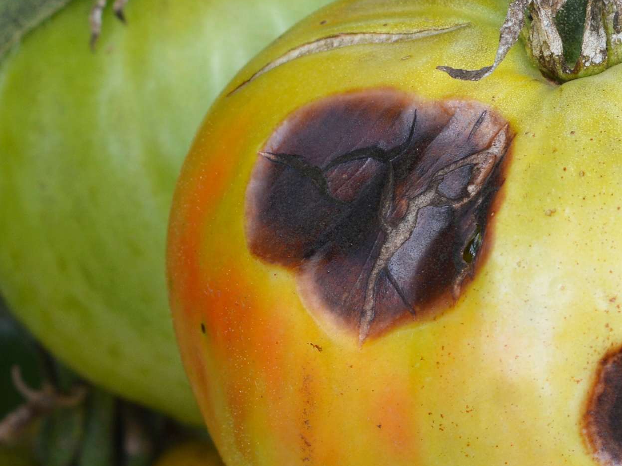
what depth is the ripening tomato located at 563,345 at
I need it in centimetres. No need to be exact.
Approx. 21 cm.
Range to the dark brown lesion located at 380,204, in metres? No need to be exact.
Approx. 0.22 m.
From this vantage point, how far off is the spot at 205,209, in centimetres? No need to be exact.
Approx. 23 cm.
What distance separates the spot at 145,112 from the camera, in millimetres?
Approx. 274 mm.
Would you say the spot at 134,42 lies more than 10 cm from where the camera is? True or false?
True.
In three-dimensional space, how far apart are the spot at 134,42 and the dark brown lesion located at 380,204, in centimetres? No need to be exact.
Approx. 7 cm.
